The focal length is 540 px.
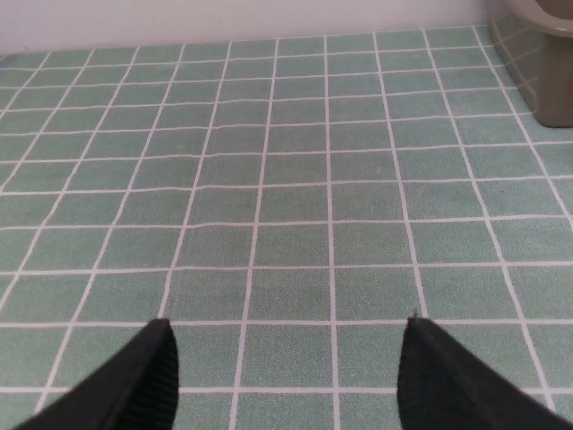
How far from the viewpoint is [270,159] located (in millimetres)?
403

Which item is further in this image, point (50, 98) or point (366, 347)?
point (50, 98)

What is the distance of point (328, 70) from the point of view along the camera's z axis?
1.638 feet

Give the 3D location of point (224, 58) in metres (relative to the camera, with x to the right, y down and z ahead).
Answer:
(-0.061, -0.153, 0.530)

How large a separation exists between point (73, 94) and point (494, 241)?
38.6cm

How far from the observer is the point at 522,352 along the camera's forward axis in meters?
0.269

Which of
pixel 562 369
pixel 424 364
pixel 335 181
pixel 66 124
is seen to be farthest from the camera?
pixel 66 124

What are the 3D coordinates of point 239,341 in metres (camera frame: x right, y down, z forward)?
(-0.025, 0.067, 0.284)

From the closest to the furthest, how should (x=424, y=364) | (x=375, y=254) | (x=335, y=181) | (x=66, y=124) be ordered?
(x=424, y=364)
(x=375, y=254)
(x=335, y=181)
(x=66, y=124)

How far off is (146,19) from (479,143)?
1.173 ft

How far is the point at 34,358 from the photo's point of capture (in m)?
0.284

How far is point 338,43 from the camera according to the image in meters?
0.538

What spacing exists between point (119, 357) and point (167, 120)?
14.95 inches

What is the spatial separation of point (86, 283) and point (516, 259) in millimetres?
253

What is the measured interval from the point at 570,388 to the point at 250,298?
16.4 centimetres

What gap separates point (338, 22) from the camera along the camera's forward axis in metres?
0.553

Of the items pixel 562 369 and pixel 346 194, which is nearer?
pixel 562 369

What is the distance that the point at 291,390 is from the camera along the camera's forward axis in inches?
10.27

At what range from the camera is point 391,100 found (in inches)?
17.84

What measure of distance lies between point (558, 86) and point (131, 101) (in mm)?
342

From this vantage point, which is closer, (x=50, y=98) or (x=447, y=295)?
(x=447, y=295)

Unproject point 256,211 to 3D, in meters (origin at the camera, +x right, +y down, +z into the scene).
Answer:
(-0.020, -0.003, 0.360)

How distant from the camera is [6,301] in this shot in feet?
1.031
